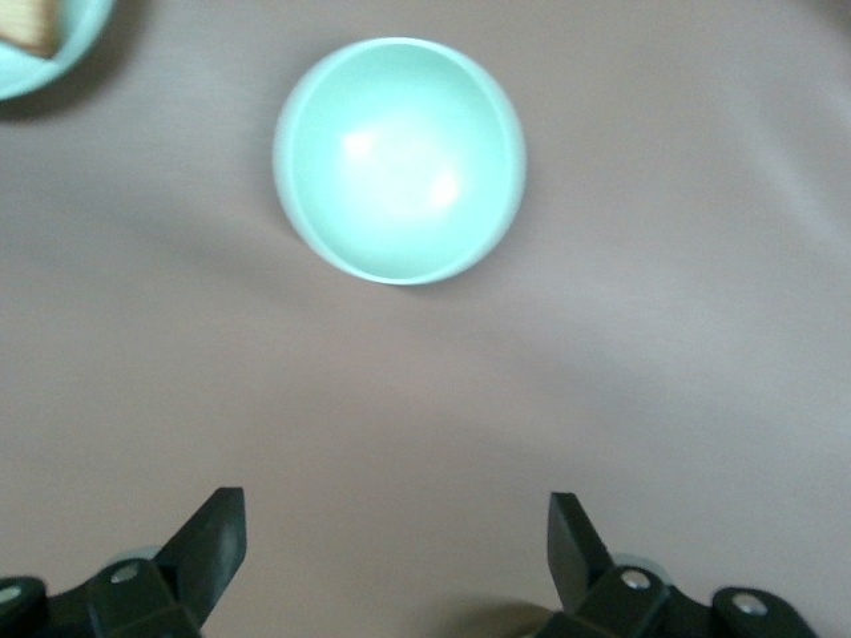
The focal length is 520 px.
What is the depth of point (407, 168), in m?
0.334
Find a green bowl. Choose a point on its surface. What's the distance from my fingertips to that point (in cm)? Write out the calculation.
Where the fingertips would meet: pixel (397, 519), depth ≈ 16.4 cm
Green bowl: pixel (400, 153), depth ≈ 33.2 cm
Ahead = object depth - fingertip depth = 33.2 - 16.4 = 16.8 cm
Right of the fingertips ≈ -0.8 cm
Down from the fingertips ≈ -17.3 cm
Distance = √(ahead² + right² + down²) = √(16.8² + (-0.8)² + (-17.3)²) = 24.1 cm
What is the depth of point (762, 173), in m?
0.367
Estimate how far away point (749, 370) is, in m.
0.397
